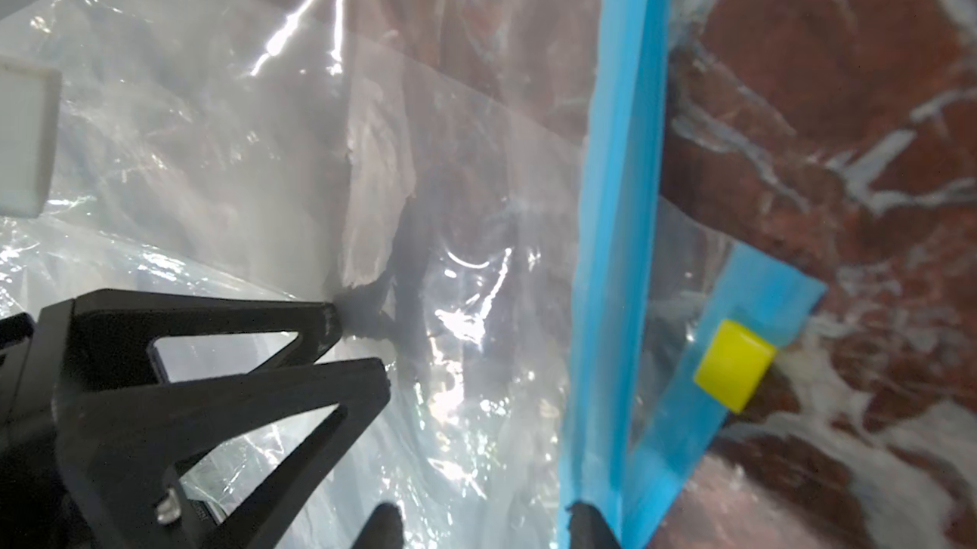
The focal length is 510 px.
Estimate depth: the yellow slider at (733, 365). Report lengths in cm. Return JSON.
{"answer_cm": 9.2}
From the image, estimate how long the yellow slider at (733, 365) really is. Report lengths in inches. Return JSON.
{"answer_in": 0.6}
